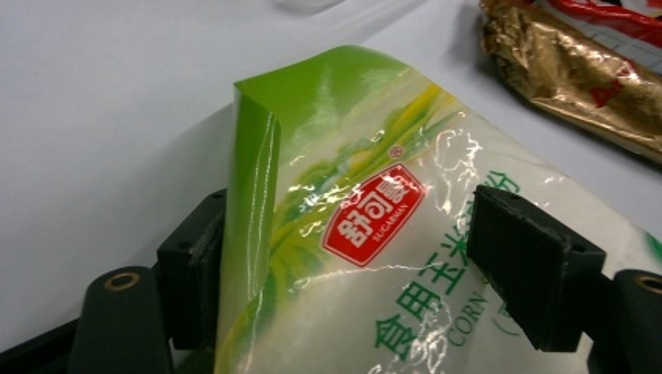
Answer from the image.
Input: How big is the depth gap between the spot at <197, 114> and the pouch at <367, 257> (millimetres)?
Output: 40mm
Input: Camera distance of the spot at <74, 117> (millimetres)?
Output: 115mm
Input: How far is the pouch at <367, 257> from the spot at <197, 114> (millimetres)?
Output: 87mm
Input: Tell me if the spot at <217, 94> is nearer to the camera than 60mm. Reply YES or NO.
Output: NO
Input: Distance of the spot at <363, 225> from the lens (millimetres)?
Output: 93mm
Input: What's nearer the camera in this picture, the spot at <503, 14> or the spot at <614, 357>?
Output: the spot at <614, 357>
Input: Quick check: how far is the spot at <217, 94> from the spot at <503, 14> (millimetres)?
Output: 165mm
